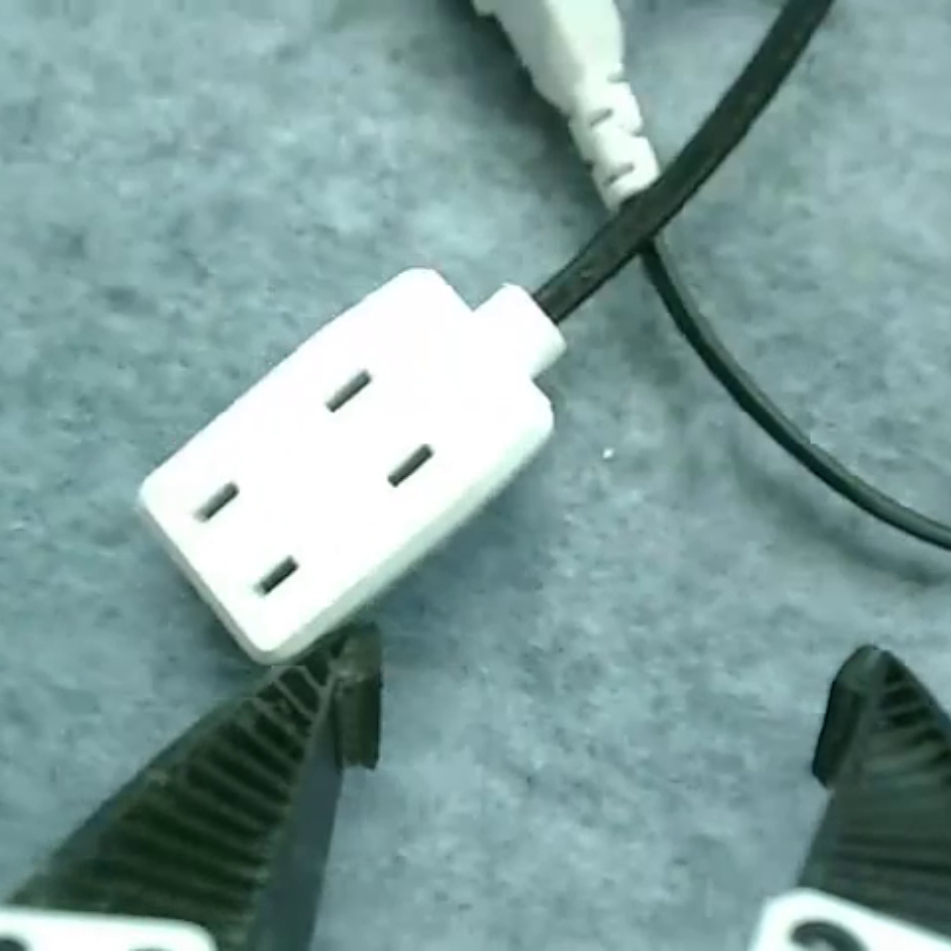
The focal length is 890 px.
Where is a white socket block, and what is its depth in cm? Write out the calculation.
Location: (401, 417)
Edge pixels: (197, 589), (536, 304)
Size in pixels = √((536 − 197)² + (589 − 304)²) = 443 px
Physical size ≈ 5.4 cm
Depth = focal length × physical size ÷ size in pixels = 890 × 5.4 ÷ 443 = 10.8 cm
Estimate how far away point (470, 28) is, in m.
0.130
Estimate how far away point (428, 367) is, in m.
0.107
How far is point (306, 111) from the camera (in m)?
0.130
